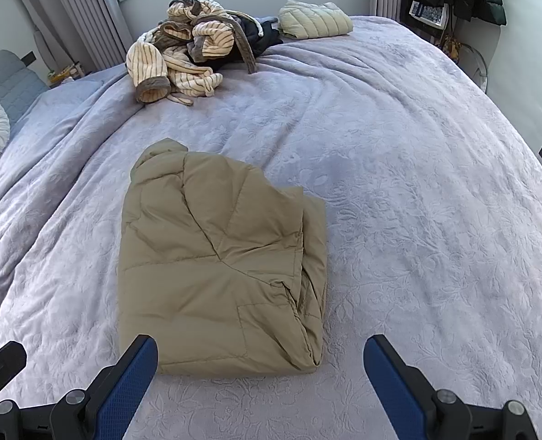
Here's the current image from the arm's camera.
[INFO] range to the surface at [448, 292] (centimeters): 35
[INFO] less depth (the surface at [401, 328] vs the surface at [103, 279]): surface at [401, 328]
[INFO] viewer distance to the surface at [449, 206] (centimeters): 43
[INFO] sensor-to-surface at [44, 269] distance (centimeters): 48
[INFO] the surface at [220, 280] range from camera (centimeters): 32
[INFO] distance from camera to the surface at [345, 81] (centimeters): 72
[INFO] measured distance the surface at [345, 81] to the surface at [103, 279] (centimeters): 77
